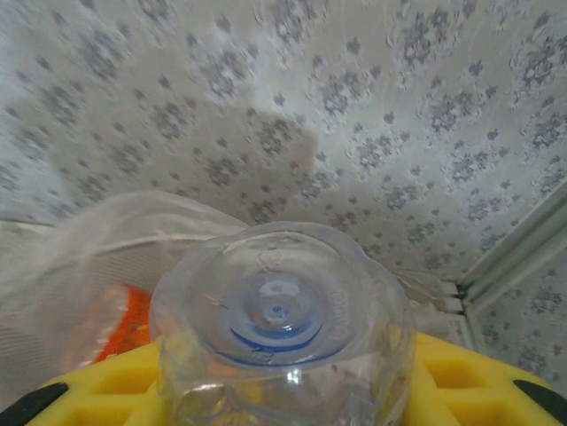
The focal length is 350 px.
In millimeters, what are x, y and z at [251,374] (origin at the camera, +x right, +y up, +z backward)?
(-6, -29, -62)

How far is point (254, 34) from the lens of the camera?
0.999 feet

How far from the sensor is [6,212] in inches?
20.24

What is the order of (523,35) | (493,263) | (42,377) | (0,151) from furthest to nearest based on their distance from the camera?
1. (493,263)
2. (0,151)
3. (523,35)
4. (42,377)

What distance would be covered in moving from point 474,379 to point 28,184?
559 mm

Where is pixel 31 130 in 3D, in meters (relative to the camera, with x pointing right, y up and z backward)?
(-0.293, 0.096, -0.395)

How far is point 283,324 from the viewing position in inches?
2.98

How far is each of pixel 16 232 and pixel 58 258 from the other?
419 millimetres

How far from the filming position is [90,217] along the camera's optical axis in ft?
0.69

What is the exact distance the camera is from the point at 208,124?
14.92 inches

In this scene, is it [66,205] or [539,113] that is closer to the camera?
[539,113]

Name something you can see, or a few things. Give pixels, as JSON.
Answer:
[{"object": "clear bottle", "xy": [279, 329]}]

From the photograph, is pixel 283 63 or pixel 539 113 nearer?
pixel 283 63

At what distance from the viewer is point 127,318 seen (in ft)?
0.64

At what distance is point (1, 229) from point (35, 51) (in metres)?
0.32

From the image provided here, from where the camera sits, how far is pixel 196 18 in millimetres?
297

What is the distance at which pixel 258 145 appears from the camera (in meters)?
0.40

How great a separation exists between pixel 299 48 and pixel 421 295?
1.382 feet
